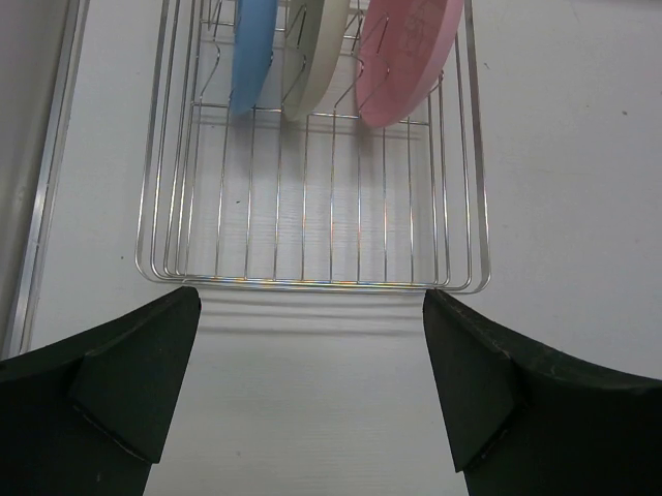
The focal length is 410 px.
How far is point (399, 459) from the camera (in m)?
0.426
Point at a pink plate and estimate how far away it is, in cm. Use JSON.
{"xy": [408, 36], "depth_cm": 40.3}
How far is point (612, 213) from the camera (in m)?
0.519
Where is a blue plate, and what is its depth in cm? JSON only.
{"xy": [256, 47], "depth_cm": 32.4}
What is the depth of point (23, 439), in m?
0.066
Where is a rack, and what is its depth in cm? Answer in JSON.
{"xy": [259, 200], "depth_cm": 46.2}
